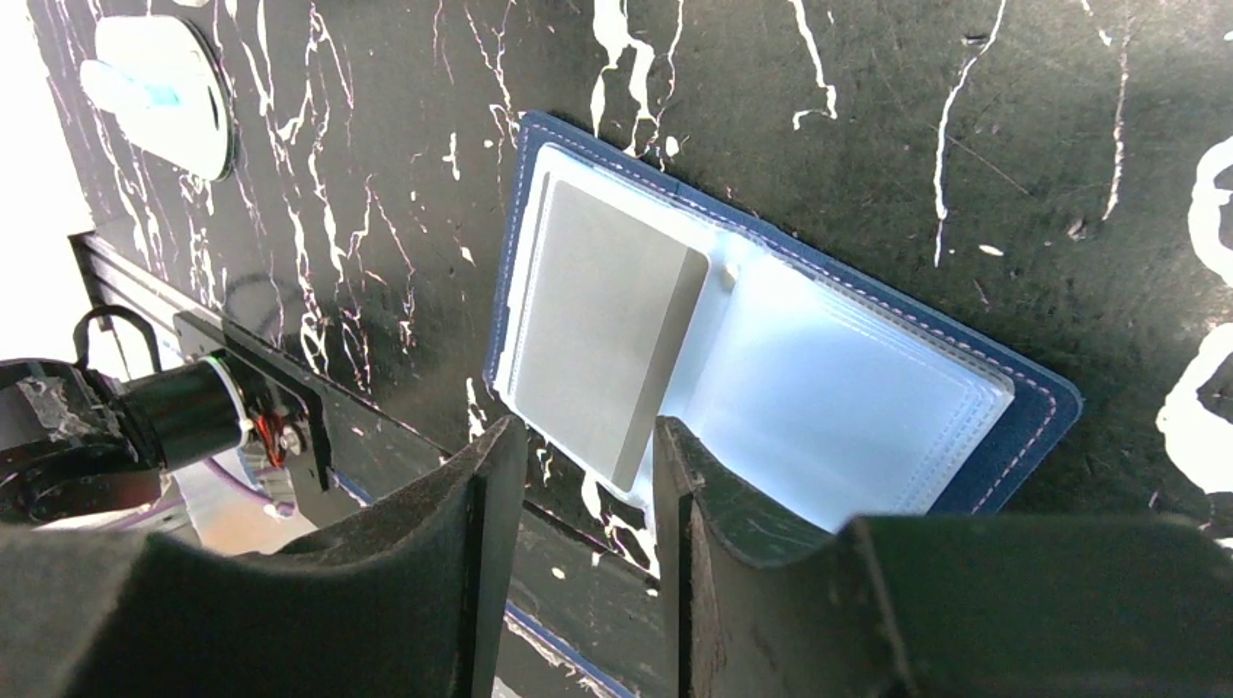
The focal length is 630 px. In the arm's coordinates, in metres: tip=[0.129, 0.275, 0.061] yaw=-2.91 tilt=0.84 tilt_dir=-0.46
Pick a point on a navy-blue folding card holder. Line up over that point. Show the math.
Navy-blue folding card holder: at (673, 313)
Going straight down, the gripper lands at: (672, 381)
Gap right in the picture ≈ -0.001 m
Gap up in the picture ≈ 0.020 m
Picture right, in the arm's axes = (cos(yaw), sin(yaw)) = (cos(-2.91), sin(-2.91)) = (-0.973, -0.230)
Picture up, in the arm's axes = (-sin(yaw), cos(yaw)) = (0.230, -0.973)
Move = gap right · picture right + gap up · picture up = -0.001 · (-0.973, -0.230) + 0.020 · (0.230, -0.973) = (0.006, -0.019) m
Goal = tip + move = (0.129, 0.275) + (0.006, -0.019) = (0.135, 0.256) m
Distance to move = √(0.006² + (-0.019)²) = 0.01992 m
Lined up before moving (within 0.02 m)? 0.01992 < 0.02, so yes
